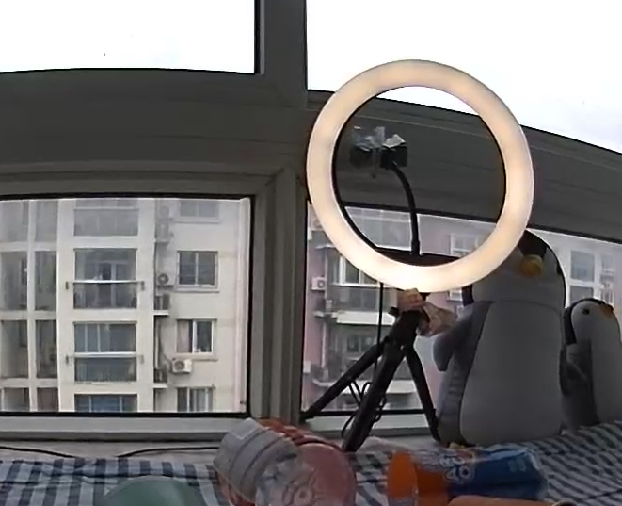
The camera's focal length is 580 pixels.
I'd like the distance from the camera to point (539,241).
(a) 75.3 centimetres (b) 50.0 centimetres
a

Where along the depth axis is point (541,131), counting from the camera?
(a) 174.0 centimetres (b) 87.9 centimetres (c) 44.4 centimetres (d) 22.4 centimetres
b

Estimate the real-world distance between point (520,467) and point (539,241).
(a) 71.0 centimetres (b) 122.5 centimetres (c) 23.8 centimetres (d) 41.1 centimetres
d

Find the distance between point (592,252) and the camera.
(a) 90.5 centimetres (b) 43.5 centimetres
a

point (520,467) or point (354,18) nearer to camera
(a) point (520,467) (b) point (354,18)
a

Depth of point (222,117) from the viewer?
(a) 68.5 centimetres (b) 139.6 centimetres (c) 16.5 centimetres (d) 33.6 centimetres
a

How far would I have to move to get from point (222,117) to point (359,226) in a straight line?
(a) 21.0 centimetres (b) 10.2 centimetres
a

If I'm looking through this camera, how far away is point (359,226)?
(a) 555.2 centimetres (b) 140.0 centimetres (c) 70.3 centimetres (d) 278.8 centimetres
c

